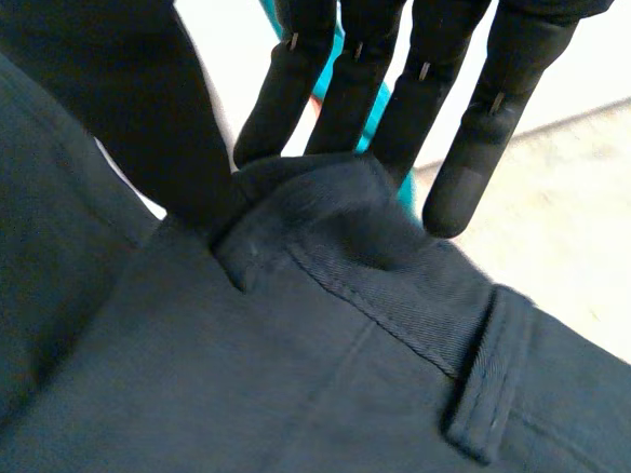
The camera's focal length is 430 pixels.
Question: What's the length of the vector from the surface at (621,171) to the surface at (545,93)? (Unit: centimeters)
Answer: about 20.3 centimeters

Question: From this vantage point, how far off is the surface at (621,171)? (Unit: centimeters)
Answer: about 69.2 centimeters

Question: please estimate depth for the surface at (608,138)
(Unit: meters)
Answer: about 0.737 meters

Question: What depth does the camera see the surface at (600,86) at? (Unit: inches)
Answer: about 30.6 inches

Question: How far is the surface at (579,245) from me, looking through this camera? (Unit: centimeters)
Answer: about 65.6 centimeters

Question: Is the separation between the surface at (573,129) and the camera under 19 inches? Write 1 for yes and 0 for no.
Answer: 0

